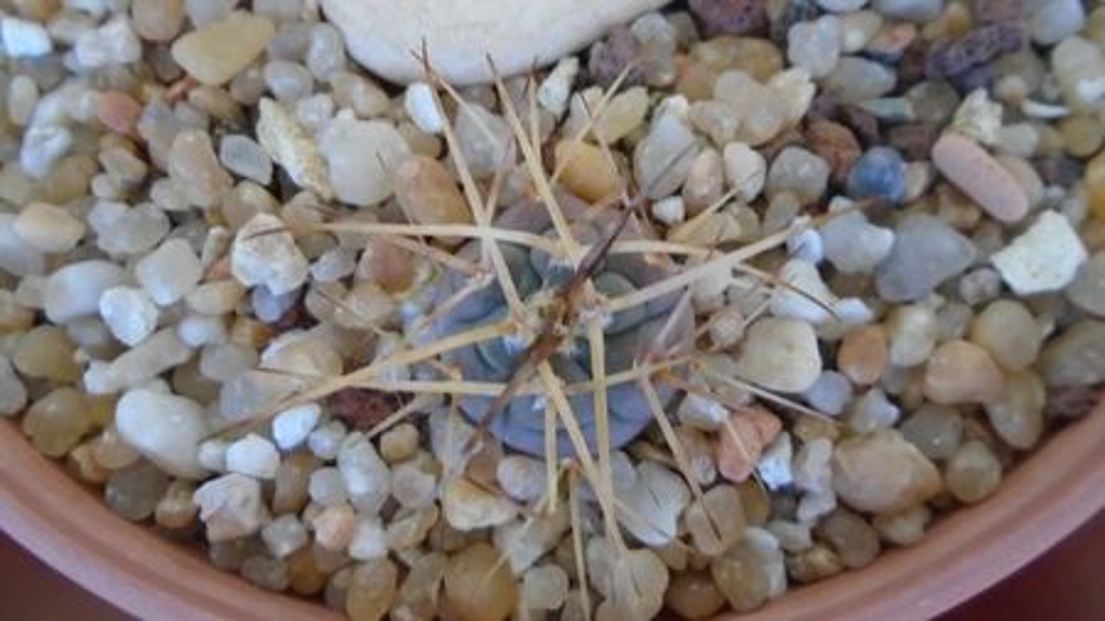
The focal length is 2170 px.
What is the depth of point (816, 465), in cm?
22.5
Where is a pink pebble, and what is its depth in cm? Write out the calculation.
Position in the image: (980, 177)
Endpoints: (936, 141), (1025, 214)
Apparent size = √((1025 − 936)² + (214 − 141)²) = 115 px
True size ≈ 1.2 cm
Distance from the camera = focal length × true size / apparent size = 2170 × 1.2 / 115 = 22.6 cm
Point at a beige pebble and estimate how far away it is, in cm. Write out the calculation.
Position in the image: (222, 47)
Endpoints: (180, 65), (273, 25)
Apparent size = √((273 − 180)² + (65 − 25)²) = 101 px
True size ≈ 1.1 cm
Distance from the camera = focal length × true size / apparent size = 2170 × 1.1 / 101 = 23.6 cm
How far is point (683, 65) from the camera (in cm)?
23.9
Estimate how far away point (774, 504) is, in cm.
23.0
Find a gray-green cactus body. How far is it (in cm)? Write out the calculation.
Position in the image: (575, 347)
Endpoints: (477, 420), (644, 234)
Apparent size = √((644 − 477)² + (420 − 234)²) = 250 px
True size ≈ 2.5 cm
Distance from the camera = focal length × true size / apparent size = 2170 × 2.5 / 250 = 21.7 cm
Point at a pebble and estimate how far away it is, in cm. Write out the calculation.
Position in the image: (882, 472)
Endpoints: (833, 465), (939, 482)
Apparent size = √((939 − 833)² + (482 − 465)²) = 107 px
True size ≈ 1.1 cm
Distance from the camera = focal length × true size / apparent size = 2170 × 1.1 / 107 = 22.3 cm
